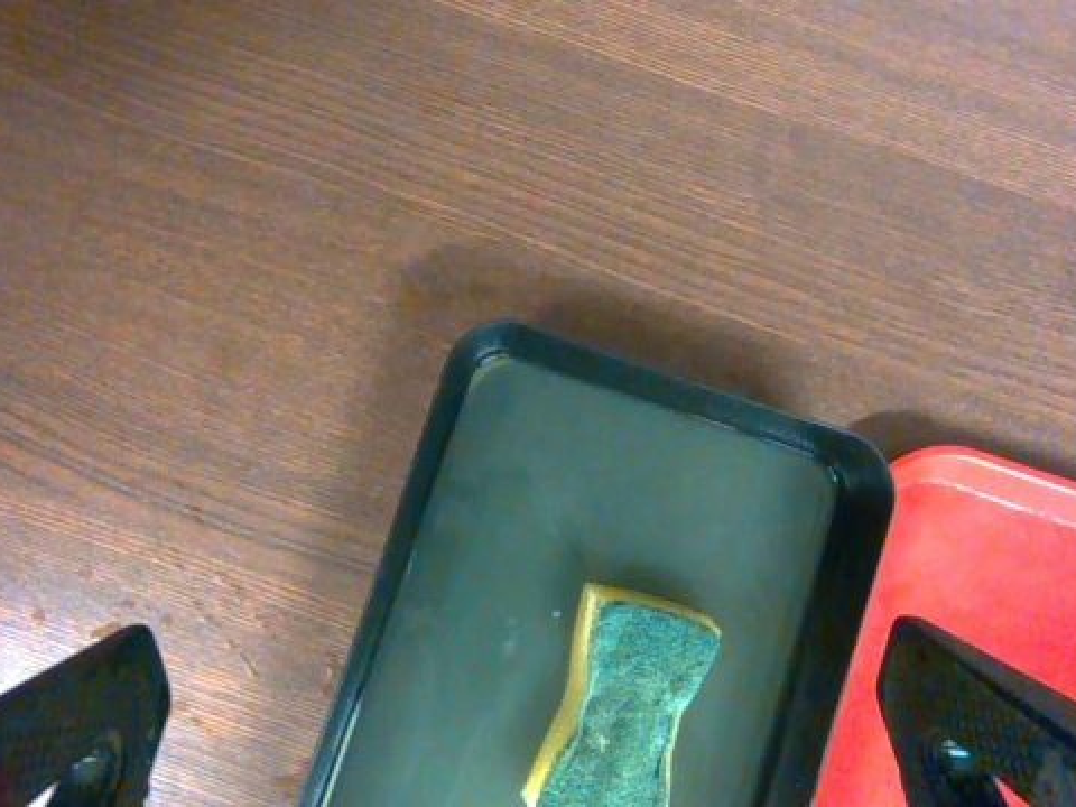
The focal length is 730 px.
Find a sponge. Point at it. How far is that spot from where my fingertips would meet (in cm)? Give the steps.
Where the fingertips would meet: pixel (521, 662), depth ≈ 9.5 cm
Sponge: pixel (644, 642), depth ≈ 29.3 cm
Forward = object depth - fingertip depth = 29.3 - 9.5 = 19.8 cm
Right of the fingertips ≈ 4.7 cm
Down from the fingertips ≈ 6.2 cm
Straight-line distance = √(forward² + right² + down²) = √(19.8² + 4.7² + 6.2²) = 21.3 cm
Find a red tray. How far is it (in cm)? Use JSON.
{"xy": [1072, 579], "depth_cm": 33.0}
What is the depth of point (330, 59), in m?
0.35
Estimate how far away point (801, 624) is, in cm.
31.8
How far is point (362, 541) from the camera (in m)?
0.32
